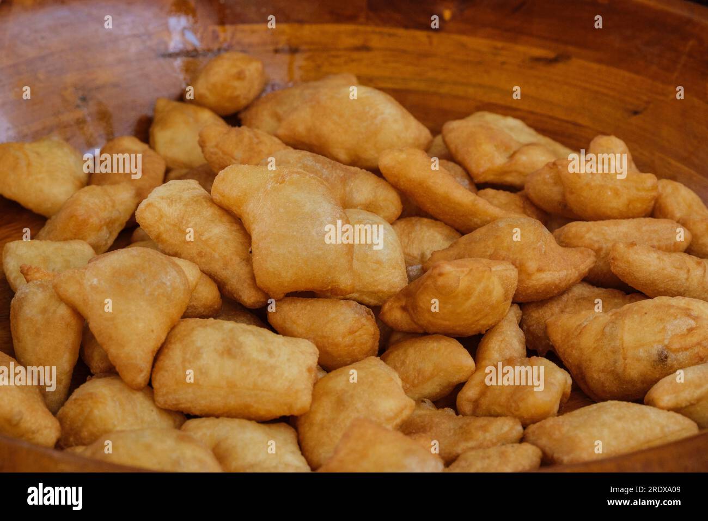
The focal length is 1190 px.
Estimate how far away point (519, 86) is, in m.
0.75
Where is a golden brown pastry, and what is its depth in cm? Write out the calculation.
Pixel: (524, 255)
Edge pixels: (433, 252), (587, 271)
Apparent size = √((587 - 433)² + (271 - 252)²) = 155 px
Actual size ≈ 7.5 cm
Distance = focal length × actual size / apparent size = 1190 × 7.5 / 155 = 57.6 cm
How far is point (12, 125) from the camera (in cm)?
67.7
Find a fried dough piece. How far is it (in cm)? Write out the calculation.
Pixel: (606, 431)
Edge pixels: (525, 441), (694, 422)
Apparent size = √((694 - 525)² + (441 - 422)²) = 170 px
Actual size ≈ 7.0 cm
Distance = focal length × actual size / apparent size = 1190 × 7.0 / 170 = 49.0 cm
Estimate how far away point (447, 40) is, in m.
0.76
